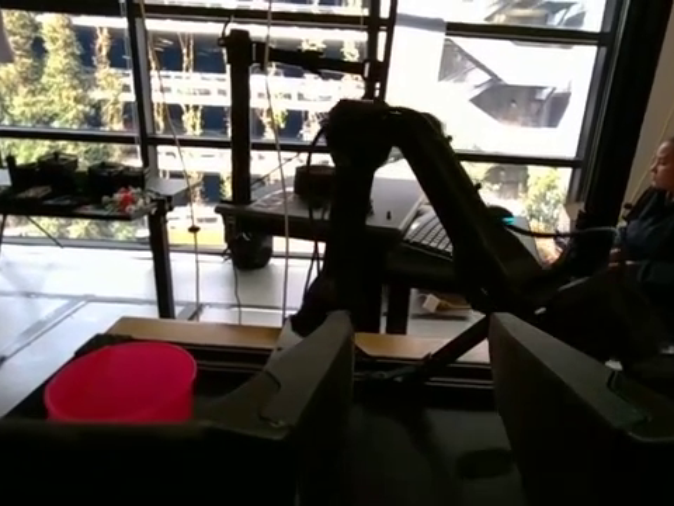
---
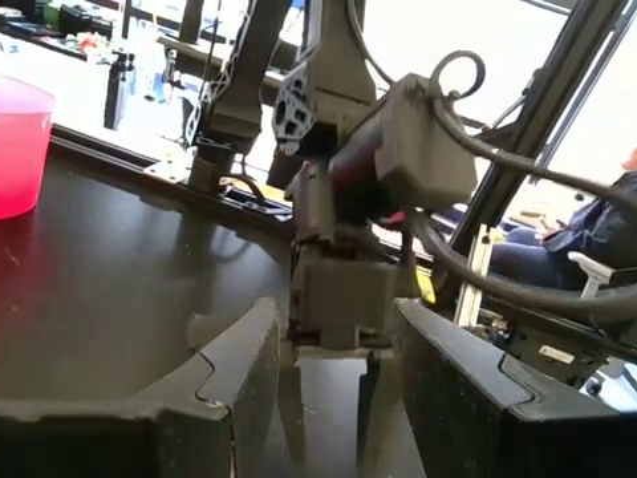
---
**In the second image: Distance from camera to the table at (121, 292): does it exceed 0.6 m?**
no

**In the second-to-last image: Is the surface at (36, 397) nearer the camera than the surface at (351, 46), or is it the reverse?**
It looks like the surface at (36, 397) is nearer.

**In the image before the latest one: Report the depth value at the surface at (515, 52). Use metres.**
The depth is 3.0 m.

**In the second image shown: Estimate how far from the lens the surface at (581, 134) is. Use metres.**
The depth is 2.8 m.

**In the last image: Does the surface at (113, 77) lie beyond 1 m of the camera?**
yes

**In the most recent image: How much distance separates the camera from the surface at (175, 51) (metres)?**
Around 1.0 m.

